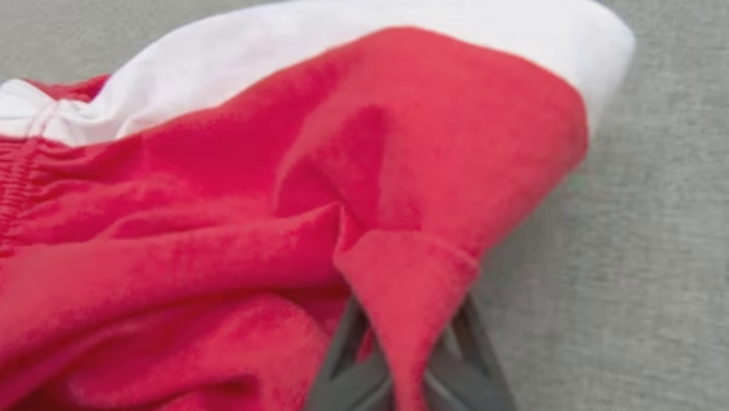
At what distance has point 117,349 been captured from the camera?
4.46 inches

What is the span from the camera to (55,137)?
0.464 ft

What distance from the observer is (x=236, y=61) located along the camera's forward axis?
0.442 ft

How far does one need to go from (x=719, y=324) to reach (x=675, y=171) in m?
0.038

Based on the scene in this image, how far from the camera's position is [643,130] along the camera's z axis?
146 mm

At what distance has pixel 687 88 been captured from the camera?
15.1 centimetres

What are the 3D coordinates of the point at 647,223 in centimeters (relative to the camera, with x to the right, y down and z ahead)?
(5.9, 0.4, 12.9)

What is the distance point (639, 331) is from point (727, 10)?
0.347 feet

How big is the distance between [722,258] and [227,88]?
0.347 feet

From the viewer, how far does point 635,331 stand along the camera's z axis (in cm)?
11.5

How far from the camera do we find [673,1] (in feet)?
0.575

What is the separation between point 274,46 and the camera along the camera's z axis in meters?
0.131

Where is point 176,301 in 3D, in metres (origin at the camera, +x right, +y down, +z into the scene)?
(-0.033, 0.017, 0.112)

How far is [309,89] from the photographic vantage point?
11.2 centimetres

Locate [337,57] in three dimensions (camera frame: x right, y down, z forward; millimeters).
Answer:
(-5, -26, 108)
